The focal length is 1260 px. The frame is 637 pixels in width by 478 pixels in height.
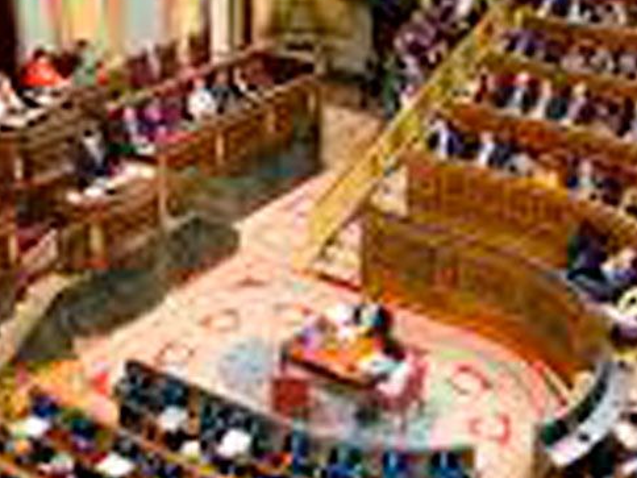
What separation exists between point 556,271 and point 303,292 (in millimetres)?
3179

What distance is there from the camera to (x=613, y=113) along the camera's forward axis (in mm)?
15365

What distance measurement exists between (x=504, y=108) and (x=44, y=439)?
749cm

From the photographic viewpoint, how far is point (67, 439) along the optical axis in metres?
11.1

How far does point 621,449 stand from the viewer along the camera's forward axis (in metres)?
10.9

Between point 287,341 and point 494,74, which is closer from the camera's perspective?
point 287,341

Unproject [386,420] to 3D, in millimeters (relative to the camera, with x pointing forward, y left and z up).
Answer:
(12754, -683, -1819)

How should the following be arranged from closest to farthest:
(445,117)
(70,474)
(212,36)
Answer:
1. (70,474)
2. (445,117)
3. (212,36)

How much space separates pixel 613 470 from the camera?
430 inches

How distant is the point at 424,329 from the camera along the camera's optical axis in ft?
48.1

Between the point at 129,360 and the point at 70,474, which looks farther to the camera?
the point at 129,360

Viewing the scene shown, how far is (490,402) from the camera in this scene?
43.7 ft

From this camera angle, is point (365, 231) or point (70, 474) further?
point (365, 231)

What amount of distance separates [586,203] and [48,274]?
20.5 ft

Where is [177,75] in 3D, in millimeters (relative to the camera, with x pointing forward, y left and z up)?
(17579, 1977, 2283)

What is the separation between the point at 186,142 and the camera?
16.1 m

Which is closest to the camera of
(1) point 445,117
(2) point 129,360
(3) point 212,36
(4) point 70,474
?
(4) point 70,474

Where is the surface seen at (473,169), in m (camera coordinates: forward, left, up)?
(14.73, -1.81, 0.82)

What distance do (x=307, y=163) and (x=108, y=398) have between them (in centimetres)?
598

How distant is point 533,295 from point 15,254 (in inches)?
227

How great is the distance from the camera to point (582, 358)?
13.0 m

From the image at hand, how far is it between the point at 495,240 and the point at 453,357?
1547 mm

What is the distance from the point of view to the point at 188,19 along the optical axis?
64.1 ft
